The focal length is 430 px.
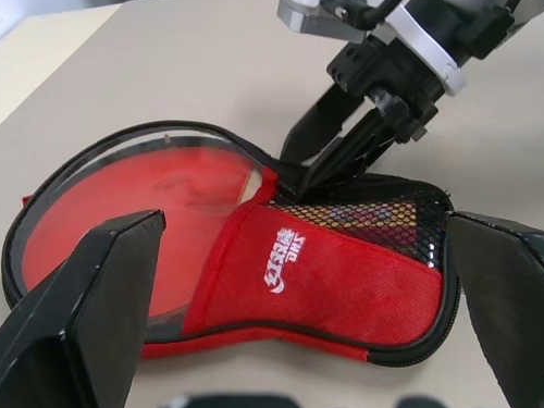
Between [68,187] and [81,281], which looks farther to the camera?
[68,187]

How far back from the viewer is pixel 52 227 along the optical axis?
294 millimetres

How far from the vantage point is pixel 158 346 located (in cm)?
21.9

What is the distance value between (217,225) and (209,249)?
0.02 m

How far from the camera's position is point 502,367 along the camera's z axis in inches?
3.15

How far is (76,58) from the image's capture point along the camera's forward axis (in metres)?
0.54

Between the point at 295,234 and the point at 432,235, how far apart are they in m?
0.07

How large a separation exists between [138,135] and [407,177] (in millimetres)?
212

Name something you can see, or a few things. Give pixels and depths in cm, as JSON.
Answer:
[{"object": "table tennis paddle", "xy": [146, 196], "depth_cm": 30.2}]

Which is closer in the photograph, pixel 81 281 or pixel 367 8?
pixel 81 281

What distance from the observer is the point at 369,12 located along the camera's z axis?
199mm

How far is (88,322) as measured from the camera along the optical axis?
0.06 metres

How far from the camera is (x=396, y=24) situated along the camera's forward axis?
20.3 centimetres

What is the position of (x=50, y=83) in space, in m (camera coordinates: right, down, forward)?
(-0.263, -0.144, 0.503)

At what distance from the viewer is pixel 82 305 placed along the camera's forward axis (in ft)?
0.21

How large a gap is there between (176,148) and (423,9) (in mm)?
198

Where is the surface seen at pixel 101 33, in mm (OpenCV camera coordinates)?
(-241, -242, 596)

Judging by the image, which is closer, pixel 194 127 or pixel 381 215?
pixel 381 215
